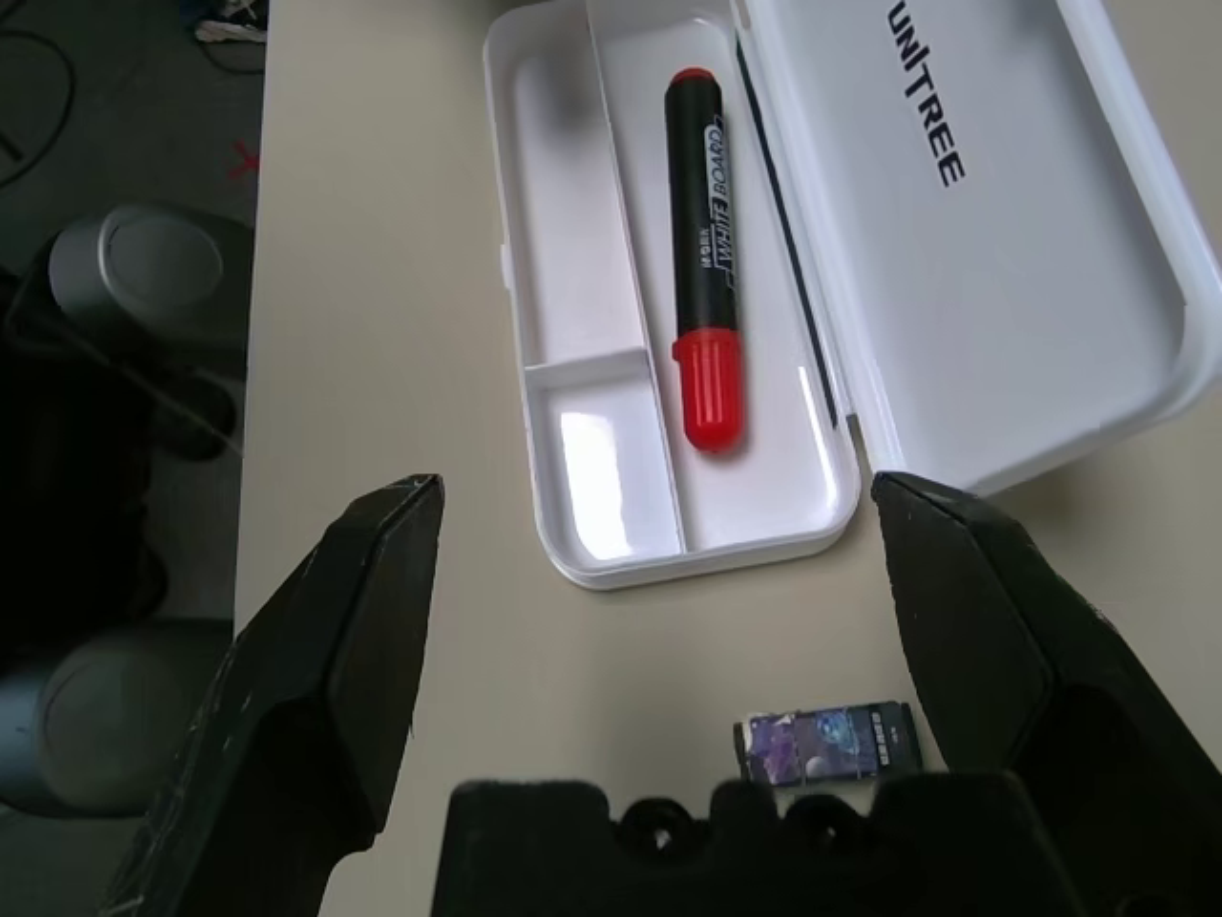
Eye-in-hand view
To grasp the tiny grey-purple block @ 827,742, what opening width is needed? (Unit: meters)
0.016

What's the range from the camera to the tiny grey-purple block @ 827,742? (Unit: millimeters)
177

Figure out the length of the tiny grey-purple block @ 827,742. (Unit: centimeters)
4.1

